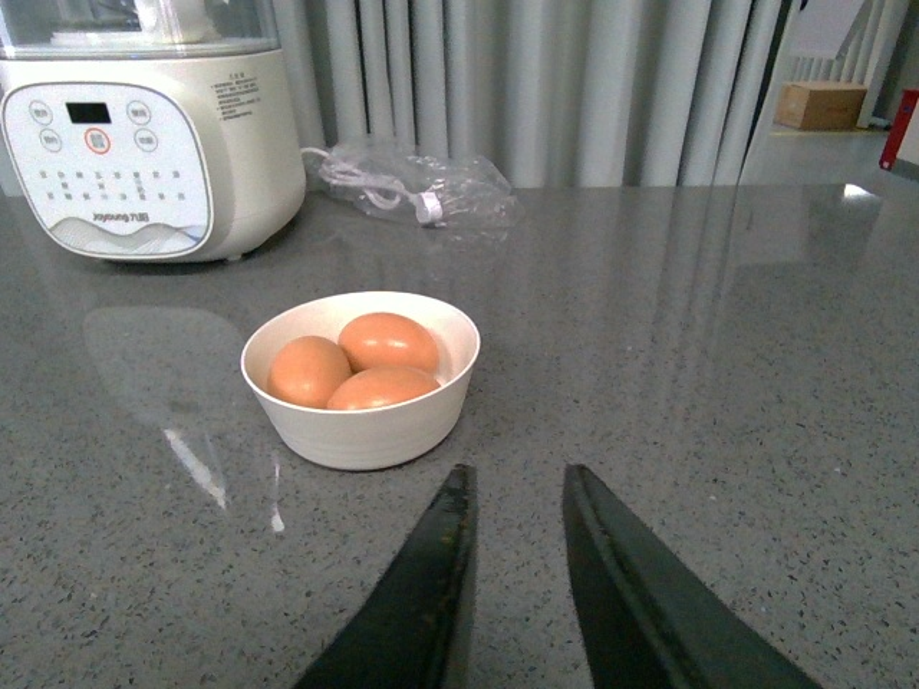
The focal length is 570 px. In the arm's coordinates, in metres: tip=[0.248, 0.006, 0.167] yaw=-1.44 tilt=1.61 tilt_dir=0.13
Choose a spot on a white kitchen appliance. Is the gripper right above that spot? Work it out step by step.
White kitchen appliance: at (148, 115)
Spot straight below the gripper: below the image
Gap right in the image: about -0.233 m
Gap up in the image: about 0.360 m
Image right, in the arm's axes = (cos(yaw), sin(yaw)) = (cos(-1.44), sin(-1.44)) = (0.130, -0.991)
Image up, in the arm's axes = (-sin(yaw), cos(yaw)) = (0.991, 0.130)
Move = gap right * image right + gap up * image up = -0.233 * (0.130, -0.991) + 0.360 * (0.991, 0.130) = (0.326, 0.278) m
Target = tip + move = (0.248, 0.006) + (0.326, 0.278) = (0.574, 0.284) m
Length of the move = sqrt(0.326^2 + 0.278^2) = 0.428 m
Lined up (within 0.02 m)? 0.428 >= 0.02, so no
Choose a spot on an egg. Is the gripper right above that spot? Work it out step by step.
Egg: at (308, 372)
Spot straight below the gripper: below the image
Gap right in the image: about -0.085 m
Gap up in the image: about 0.165 m
Image right, in the arm's axes = (cos(yaw), sin(yaw)) = (cos(-1.44), sin(-1.44)) = (0.130, -0.991)
Image up, in the arm's axes = (-sin(yaw), cos(yaw)) = (0.991, 0.130)
Move = gap right * image right + gap up * image up = -0.085 * (0.130, -0.991) + 0.165 * (0.991, 0.130) = (0.152, 0.106) m
Target = tip + move = (0.248, 0.006) + (0.152, 0.106) = (0.400, 0.112) m
Length of the move = sqrt(0.152^2 + 0.106^2) = 0.185 m
Lined up (within 0.02 m)? 0.185 >= 0.02, so no
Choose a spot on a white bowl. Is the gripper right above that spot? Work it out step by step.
White bowl: at (368, 438)
Spot straight below the gripper: below the image
Gap right in the image: about -0.052 m
Gap up in the image: about 0.129 m
Image right, in the arm's axes = (cos(yaw), sin(yaw)) = (cos(-1.44), sin(-1.44)) = (0.130, -0.991)
Image up, in the arm's axes = (-sin(yaw), cos(yaw)) = (0.991, 0.130)
Move = gap right * image right + gap up * image up = -0.052 * (0.130, -0.991) + 0.129 * (0.991, 0.130) = (0.121, 0.068) m
Target = tip + move = (0.248, 0.006) + (0.121, 0.068) = (0.369, 0.074) m
Length of the move = sqrt(0.121^2 + 0.068^2) = 0.139 m
Lined up (within 0.02 m)? 0.139 >= 0.02, so no
